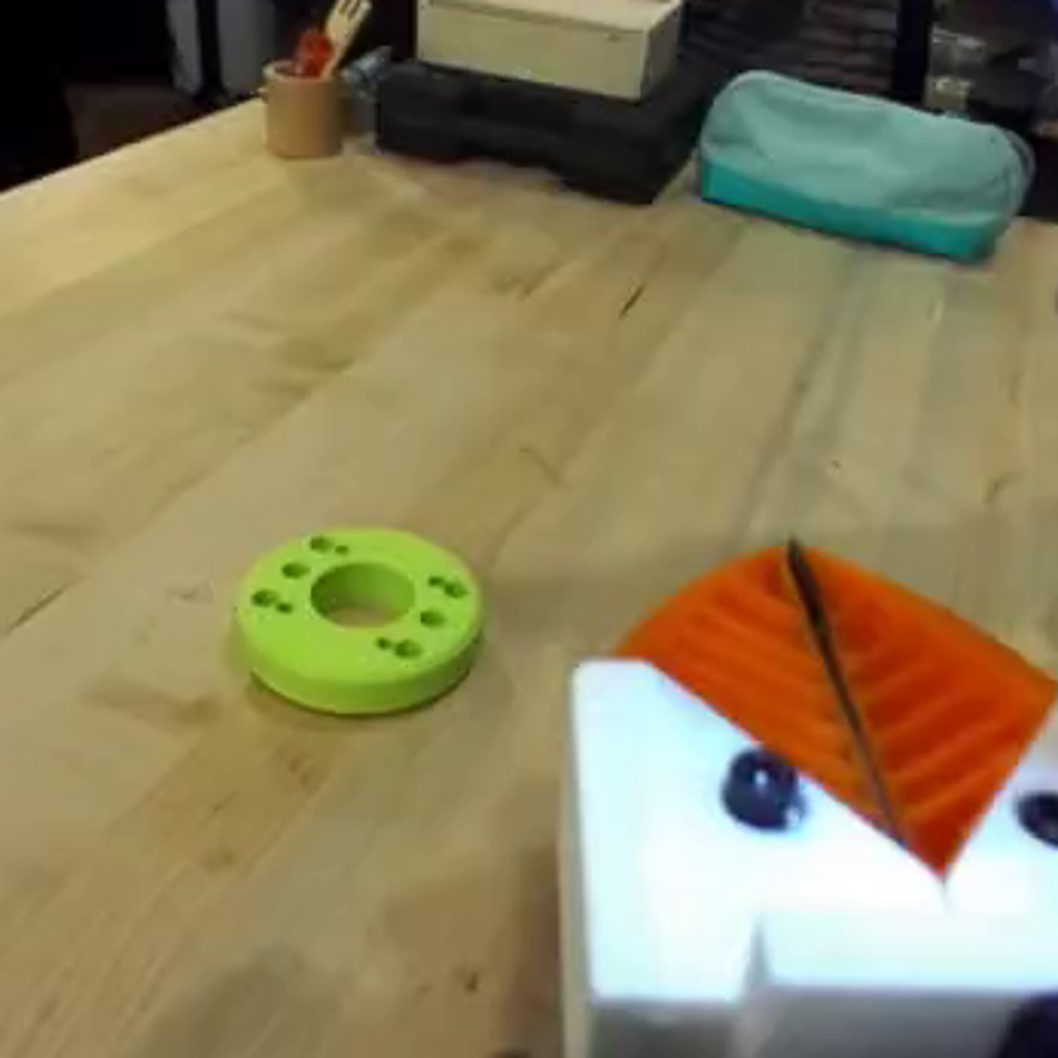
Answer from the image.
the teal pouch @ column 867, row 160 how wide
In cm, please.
about 11.6 cm
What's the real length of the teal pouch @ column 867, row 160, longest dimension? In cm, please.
about 25.9 cm
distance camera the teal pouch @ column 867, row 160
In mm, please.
about 880 mm
